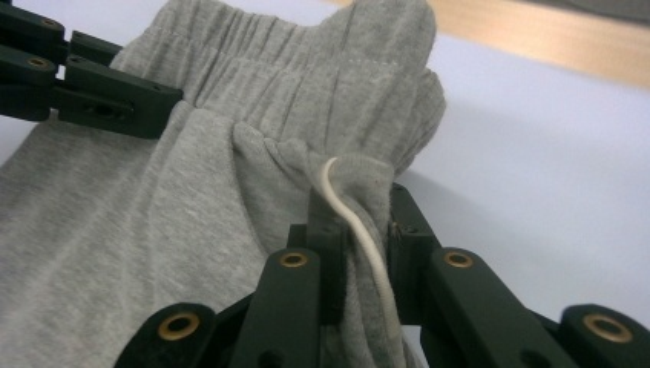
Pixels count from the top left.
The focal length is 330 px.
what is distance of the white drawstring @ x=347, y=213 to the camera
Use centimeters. 8.7
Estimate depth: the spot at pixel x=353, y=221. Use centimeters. 8.6
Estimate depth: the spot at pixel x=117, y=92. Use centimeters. 10.6
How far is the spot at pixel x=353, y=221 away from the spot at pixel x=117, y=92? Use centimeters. 8.6
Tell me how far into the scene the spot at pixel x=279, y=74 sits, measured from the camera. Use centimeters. 14.1
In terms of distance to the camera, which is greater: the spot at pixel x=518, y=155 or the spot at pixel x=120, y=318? spot at pixel x=518, y=155
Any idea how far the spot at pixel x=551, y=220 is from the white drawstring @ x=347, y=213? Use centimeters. 10.1
